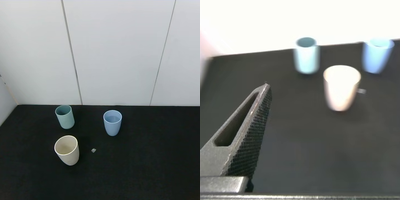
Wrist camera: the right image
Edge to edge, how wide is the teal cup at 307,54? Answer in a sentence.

The teal cup at 307,54 is approximately 7.8 centimeters in width.

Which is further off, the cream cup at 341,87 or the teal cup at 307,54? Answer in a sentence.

Of the two, the cream cup at 341,87 and the teal cup at 307,54, the farther is the teal cup.

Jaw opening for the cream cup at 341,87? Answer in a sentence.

Edge to edge, the cream cup at 341,87 spans 8.1 centimeters.

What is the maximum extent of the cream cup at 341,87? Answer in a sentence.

At its longest, the cream cup at 341,87 measures roughly 11.7 centimeters.

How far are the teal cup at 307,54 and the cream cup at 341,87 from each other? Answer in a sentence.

The distance of the teal cup at 307,54 from the cream cup at 341,87 is about 18.6 centimeters.

